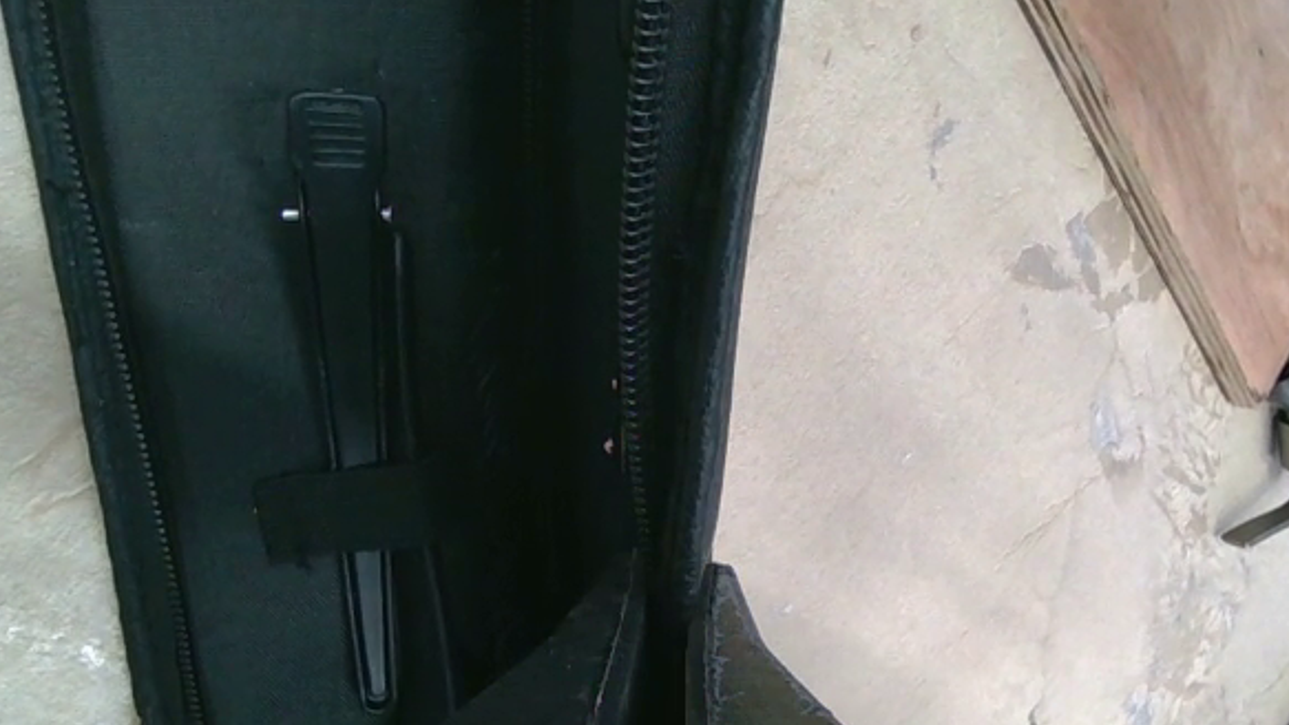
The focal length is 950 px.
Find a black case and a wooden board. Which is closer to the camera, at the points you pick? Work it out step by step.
Black case: pixel (396, 96), depth: about 16.7 cm
Wooden board: pixel (1248, 74), depth: about 32.2 cm
Depths: 16.7 < 32.2
Answer: black case
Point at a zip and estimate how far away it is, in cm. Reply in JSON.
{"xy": [96, 259], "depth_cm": 14.7}
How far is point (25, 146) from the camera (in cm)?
14.1
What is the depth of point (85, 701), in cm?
16.3
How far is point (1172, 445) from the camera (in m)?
0.378
